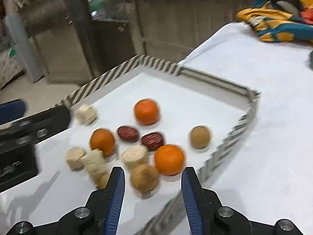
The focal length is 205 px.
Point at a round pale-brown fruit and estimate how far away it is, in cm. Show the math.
Location: (145, 177)
Edge pixels: (131, 186), (157, 170)
Size in pixels = sqrt((157 - 131)**2 + (186 - 170)**2) = 31 px
Physical size ~ 2.9 cm
Depth = focal length * physical size / size in pixels = 205 * 2.9 / 31 = 19.2 cm
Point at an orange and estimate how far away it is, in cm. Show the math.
Location: (170, 159)
Edge pixels: (168, 144), (171, 176)
Size in pixels = sqrt((171 - 168)**2 + (176 - 144)**2) = 32 px
Physical size ~ 3.2 cm
Depth = focal length * physical size / size in pixels = 205 * 3.2 / 32 = 20.5 cm
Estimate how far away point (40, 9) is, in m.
1.62
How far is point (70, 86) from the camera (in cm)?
214.0
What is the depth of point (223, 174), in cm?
19.7
